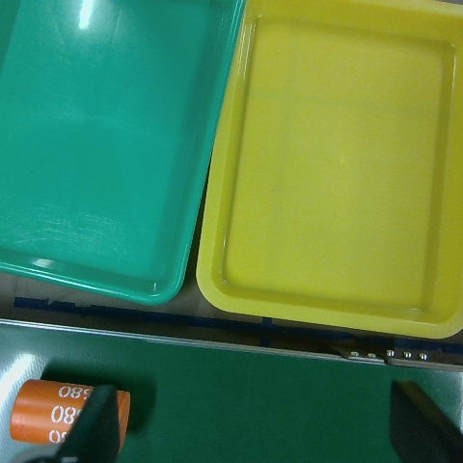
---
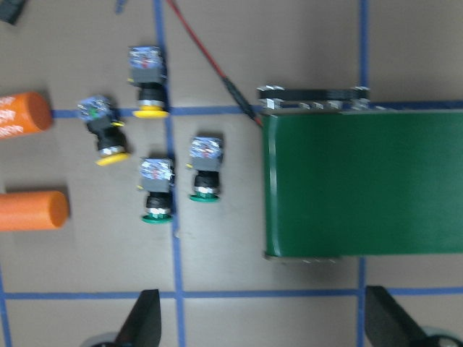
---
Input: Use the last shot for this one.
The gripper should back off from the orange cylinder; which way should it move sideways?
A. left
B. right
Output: B.
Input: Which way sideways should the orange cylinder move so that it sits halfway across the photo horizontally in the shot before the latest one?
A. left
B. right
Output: B.
